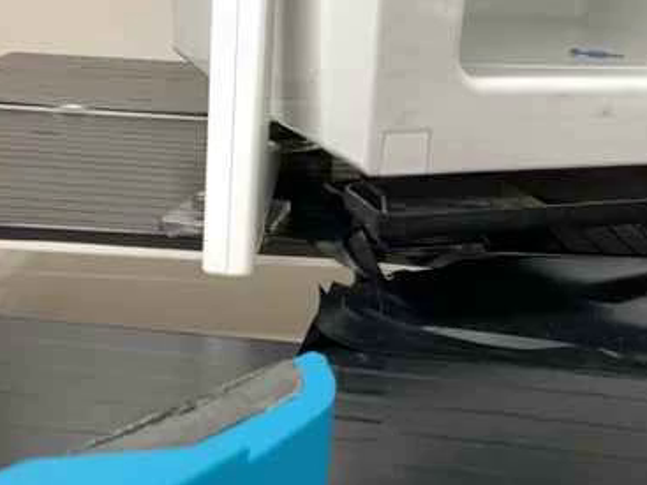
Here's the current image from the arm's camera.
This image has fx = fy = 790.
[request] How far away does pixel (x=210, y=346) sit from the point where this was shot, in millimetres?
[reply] 249mm
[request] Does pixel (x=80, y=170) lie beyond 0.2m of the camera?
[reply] yes
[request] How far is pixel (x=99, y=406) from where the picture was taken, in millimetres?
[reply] 214mm
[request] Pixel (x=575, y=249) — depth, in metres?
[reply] 0.362m
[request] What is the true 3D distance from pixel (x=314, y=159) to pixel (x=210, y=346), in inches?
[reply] 7.0in
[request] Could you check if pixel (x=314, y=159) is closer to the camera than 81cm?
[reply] yes
